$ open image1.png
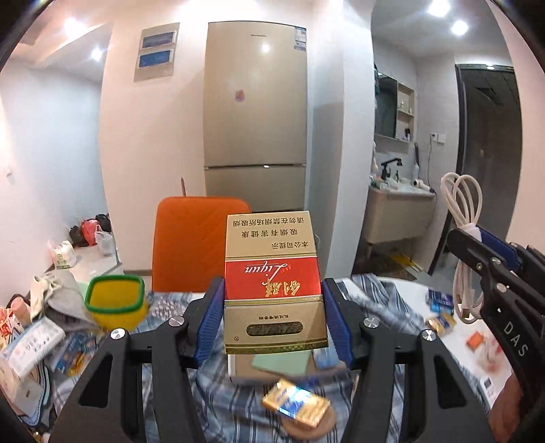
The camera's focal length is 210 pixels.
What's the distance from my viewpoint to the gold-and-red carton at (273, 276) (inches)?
4.6 inches
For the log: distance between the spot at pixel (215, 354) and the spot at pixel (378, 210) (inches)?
54.0 inches
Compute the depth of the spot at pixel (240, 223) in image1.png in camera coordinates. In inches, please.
5.5 inches
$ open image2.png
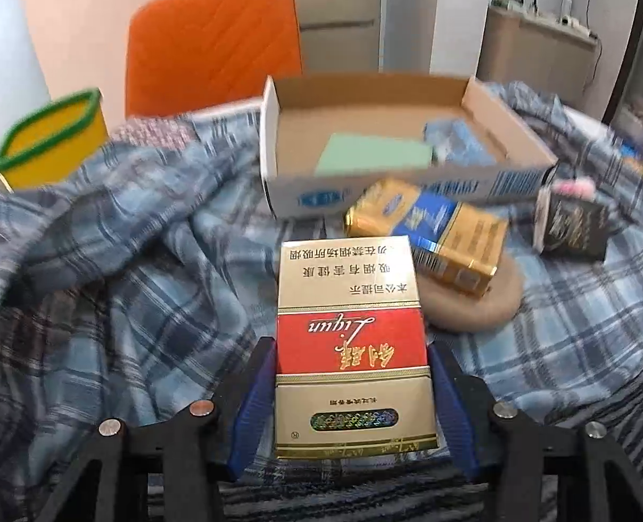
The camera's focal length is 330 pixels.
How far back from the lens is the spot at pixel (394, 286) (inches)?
4.8 inches
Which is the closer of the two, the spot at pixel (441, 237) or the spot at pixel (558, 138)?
the spot at pixel (441, 237)
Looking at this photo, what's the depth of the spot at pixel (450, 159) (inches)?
9.9 inches
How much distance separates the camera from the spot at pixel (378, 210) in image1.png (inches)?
52.6 inches
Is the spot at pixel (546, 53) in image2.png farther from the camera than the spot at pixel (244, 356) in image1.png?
yes
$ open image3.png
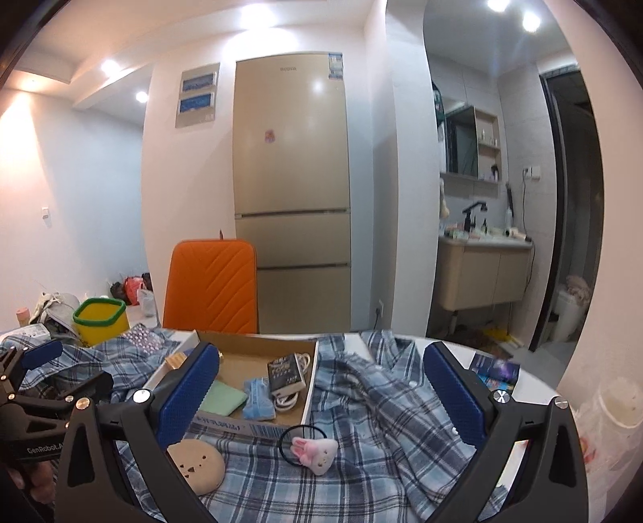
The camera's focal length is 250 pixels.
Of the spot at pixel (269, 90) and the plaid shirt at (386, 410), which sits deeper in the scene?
the spot at pixel (269, 90)
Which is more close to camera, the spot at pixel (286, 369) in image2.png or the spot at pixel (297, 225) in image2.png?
the spot at pixel (286, 369) in image2.png
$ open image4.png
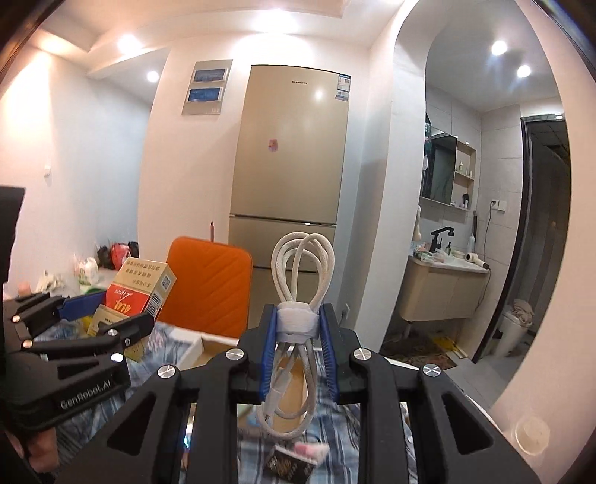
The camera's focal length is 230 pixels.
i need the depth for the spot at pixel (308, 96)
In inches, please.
36.7 inches
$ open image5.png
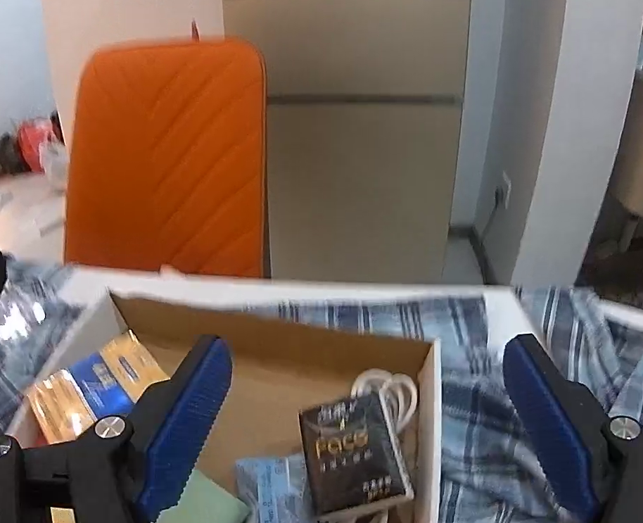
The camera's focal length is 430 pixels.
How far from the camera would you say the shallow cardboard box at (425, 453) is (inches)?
8.4 inches
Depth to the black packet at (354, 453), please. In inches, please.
7.9 inches
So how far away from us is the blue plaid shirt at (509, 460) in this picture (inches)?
8.5 inches
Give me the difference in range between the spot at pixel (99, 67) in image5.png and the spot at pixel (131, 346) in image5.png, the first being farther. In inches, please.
10.9 inches
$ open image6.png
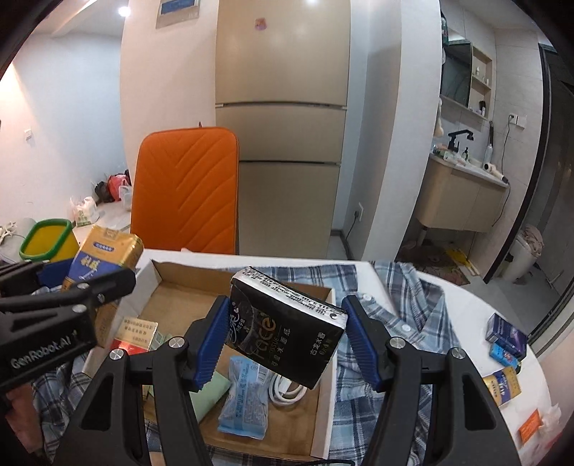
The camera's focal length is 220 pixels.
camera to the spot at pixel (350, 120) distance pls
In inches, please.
47.5 inches
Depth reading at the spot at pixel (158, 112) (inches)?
43.0 inches
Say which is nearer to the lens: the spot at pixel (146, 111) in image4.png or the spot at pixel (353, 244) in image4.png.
the spot at pixel (353, 244) in image4.png
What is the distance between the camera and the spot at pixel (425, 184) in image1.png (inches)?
59.8 inches
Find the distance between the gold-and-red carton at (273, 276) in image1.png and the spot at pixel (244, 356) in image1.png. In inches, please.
11.7 inches
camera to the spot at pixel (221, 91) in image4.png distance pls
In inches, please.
51.5 inches
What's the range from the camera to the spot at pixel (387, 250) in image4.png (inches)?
48.0 inches
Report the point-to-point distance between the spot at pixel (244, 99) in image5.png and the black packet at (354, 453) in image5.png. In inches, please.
15.8 inches
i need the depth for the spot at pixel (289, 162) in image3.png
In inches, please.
38.9 inches
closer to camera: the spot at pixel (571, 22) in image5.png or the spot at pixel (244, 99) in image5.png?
the spot at pixel (244, 99) in image5.png
